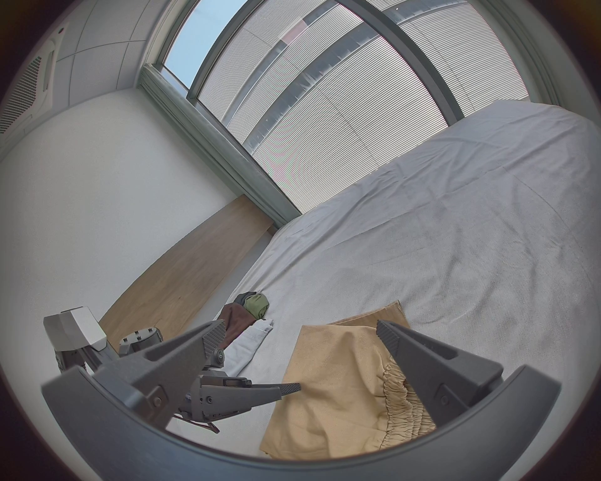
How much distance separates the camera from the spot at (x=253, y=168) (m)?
1.242 metres
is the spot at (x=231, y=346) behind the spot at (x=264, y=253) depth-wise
no
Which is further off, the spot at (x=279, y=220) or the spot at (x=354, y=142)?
the spot at (x=279, y=220)
